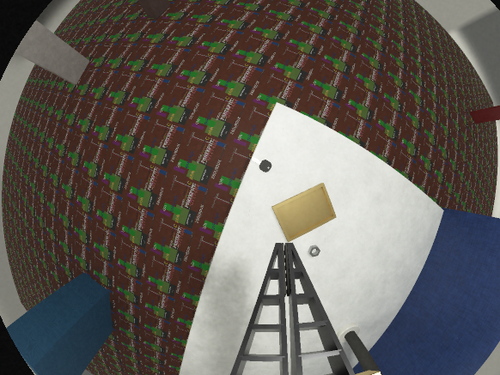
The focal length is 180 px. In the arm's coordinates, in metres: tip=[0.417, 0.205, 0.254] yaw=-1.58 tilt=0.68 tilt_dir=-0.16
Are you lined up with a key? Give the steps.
Key: pixel (263, 165)
Where the gripper would land if it went straight down: (258, 200)
Error right in the image ≈ 0.010 m
Error up in the image ≈ 0.080 m
Image right, in the arm's axes = (cos(yaw), sin(yaw)) = (cos(-1.58), sin(-1.58)) = (-0.009, -1.000)
Image up, in the arm's axes = (-sin(yaw), cos(yaw)) = (1.000, -0.009)
Move = error right · image right + error up · image up = 0.010 · (-0.009, -1.000) + 0.080 · (1.000, -0.009) = (0.080, -0.011) m
Target = tip + move = (0.417, 0.205) + (0.080, -0.011) = (0.497, 0.194) m
Distance to move = √(0.080² + (-0.011)²) = 0.081 m
Lined up (within 0.02 m)? 0.081 ≥ 0.02, so no
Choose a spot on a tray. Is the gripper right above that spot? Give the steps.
Tray: pixel (304, 212)
Where the gripper would land if it went straight down: (258, 200)
Error right in the image ≈ 0.108 m
Error up in the image ≈ -0.029 m
Image right, in the arm's axes = (cos(yaw), sin(yaw)) = (cos(-1.58), sin(-1.58)) = (-0.009, -1.000)
Image up, in the arm's axes = (-sin(yaw), cos(yaw)) = (1.000, -0.009)
Move = error right · image right + error up · image up = 0.108 · (-0.009, -1.000) + (-0.029) · (1.000, -0.009) = (-0.030, -0.108) m
Target = tip + move = (0.417, 0.205) + (-0.030, -0.108) = (0.387, 0.097) m
Distance to move = √((-0.030)² + (-0.108)²) = 0.112 m
Lined up (within 0.02 m)? 0.112 ≥ 0.02, so no
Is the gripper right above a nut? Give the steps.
Nut: pixel (314, 253)
Where the gripper would land if it went straight down: (258, 200)
Error right in the image ≈ 0.139 m
Error up in the image ≈ -0.136 m
Image right, in the arm's axes = (cos(yaw), sin(yaw)) = (cos(-1.58), sin(-1.58)) = (-0.009, -1.000)
Image up, in the arm's axes = (-sin(yaw), cos(yaw)) = (1.000, -0.009)
Move = error right · image right + error up · image up = 0.139 · (-0.009, -1.000) + (-0.136) · (1.000, -0.009) = (-0.137, -0.138) m
Target = tip + move = (0.417, 0.205) + (-0.137, -0.138) = (0.280, 0.067) m
Distance to move = √((-0.137)² + (-0.138)²) = 0.194 m
Lined up (within 0.02 m)? 0.194 ≥ 0.02, so no
